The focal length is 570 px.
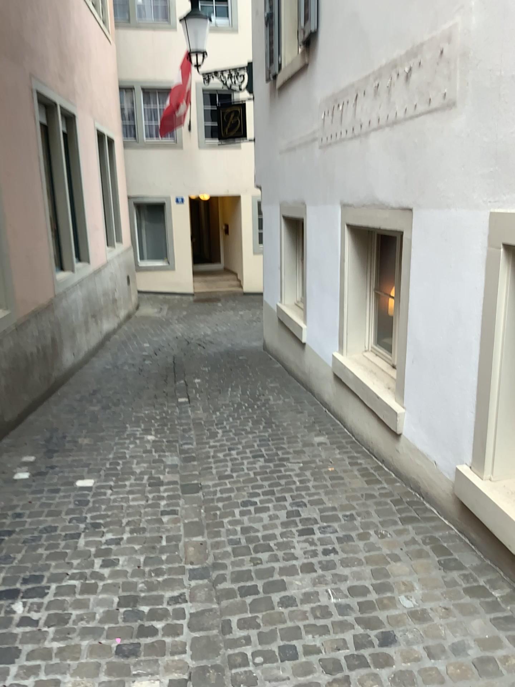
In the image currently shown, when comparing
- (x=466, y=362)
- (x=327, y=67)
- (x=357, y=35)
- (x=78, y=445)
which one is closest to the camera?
(x=466, y=362)

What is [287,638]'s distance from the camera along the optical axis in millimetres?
2102

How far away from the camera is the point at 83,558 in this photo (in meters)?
2.66

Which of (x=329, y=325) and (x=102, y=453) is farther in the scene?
(x=329, y=325)

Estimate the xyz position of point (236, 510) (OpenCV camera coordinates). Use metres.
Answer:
(-0.11, 0.95, 3.11)

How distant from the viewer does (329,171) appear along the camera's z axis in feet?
14.7

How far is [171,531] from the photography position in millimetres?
2908

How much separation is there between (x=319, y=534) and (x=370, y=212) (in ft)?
7.72

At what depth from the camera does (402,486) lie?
3281mm

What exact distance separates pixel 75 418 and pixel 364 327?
2510 millimetres

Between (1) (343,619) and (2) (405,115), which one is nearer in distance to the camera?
(1) (343,619)

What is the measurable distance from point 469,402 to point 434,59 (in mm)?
1621

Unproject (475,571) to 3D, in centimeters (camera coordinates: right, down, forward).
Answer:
(92, 99, 240)

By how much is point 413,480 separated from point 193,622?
157cm

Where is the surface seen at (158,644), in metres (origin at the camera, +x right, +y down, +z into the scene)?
(-0.36, 1.13, 2.09)

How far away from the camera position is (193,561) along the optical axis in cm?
263

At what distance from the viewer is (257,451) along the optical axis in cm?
398

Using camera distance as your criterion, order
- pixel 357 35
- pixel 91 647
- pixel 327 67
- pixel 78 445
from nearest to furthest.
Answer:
pixel 91 647
pixel 357 35
pixel 78 445
pixel 327 67

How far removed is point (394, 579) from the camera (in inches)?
93.9

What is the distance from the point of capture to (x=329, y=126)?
4.43m

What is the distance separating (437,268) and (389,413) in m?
1.09

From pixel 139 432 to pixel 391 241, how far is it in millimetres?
2461

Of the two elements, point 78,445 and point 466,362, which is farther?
point 78,445
